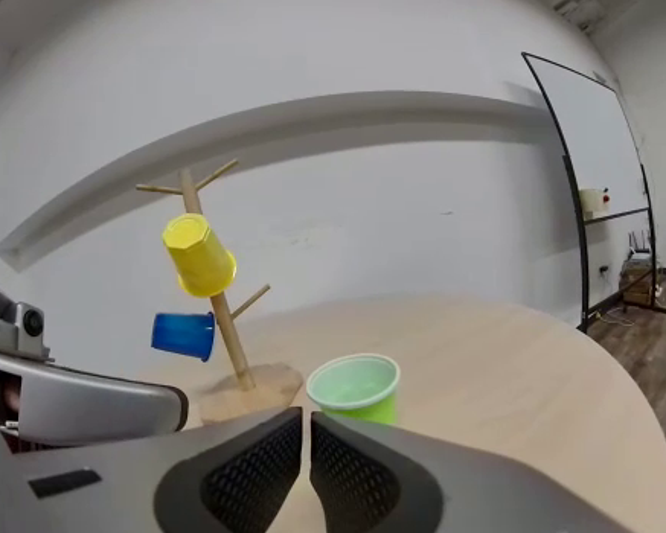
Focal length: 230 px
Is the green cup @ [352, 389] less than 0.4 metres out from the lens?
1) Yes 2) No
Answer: 1
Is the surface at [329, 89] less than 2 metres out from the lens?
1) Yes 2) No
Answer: 1
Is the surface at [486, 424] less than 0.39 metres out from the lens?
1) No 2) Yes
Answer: 2
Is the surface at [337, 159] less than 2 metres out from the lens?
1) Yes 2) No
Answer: 1
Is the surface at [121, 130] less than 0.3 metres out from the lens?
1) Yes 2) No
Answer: 2
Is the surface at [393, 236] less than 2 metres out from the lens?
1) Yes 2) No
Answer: 1
